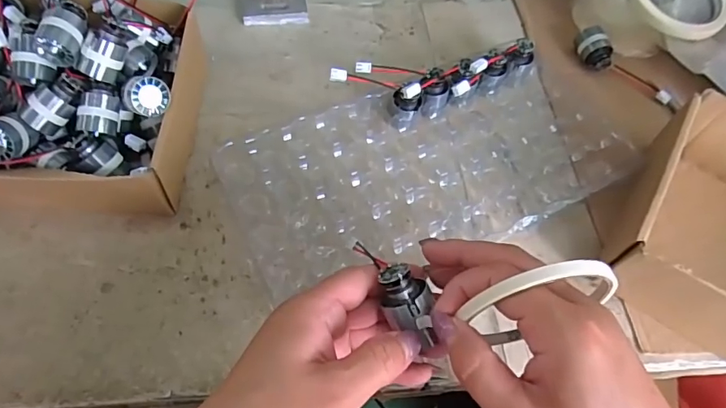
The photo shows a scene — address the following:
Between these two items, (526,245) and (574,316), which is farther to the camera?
(526,245)

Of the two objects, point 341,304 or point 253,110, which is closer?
point 341,304

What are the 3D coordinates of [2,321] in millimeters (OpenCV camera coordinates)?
(-264, 86, 333)

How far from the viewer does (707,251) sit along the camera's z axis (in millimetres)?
430

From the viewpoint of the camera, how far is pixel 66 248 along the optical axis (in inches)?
14.18

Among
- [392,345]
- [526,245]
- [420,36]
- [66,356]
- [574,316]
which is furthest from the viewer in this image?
[420,36]

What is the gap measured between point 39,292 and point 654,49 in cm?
61.5

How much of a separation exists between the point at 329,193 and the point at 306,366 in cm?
20.7

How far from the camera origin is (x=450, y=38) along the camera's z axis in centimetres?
52.6

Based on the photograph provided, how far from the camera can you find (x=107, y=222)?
0.375 metres

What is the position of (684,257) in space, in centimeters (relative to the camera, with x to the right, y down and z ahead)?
(25.9, 4.3, 41.6)

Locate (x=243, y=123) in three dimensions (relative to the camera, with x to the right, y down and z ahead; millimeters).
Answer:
(-114, -76, 444)

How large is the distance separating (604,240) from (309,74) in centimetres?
30.7

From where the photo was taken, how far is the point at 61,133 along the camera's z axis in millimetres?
353

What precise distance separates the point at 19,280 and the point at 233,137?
0.670 ft

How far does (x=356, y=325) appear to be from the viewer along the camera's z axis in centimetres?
27.5

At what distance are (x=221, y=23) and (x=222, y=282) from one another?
0.965 feet

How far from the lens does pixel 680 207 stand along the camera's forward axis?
1.472 ft

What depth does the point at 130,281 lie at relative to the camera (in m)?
0.359

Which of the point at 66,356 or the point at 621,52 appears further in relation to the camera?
the point at 621,52

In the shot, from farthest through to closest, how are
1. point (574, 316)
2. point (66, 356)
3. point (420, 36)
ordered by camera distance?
point (420, 36) → point (66, 356) → point (574, 316)

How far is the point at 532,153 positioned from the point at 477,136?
1.99 inches

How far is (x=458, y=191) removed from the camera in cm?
43.4
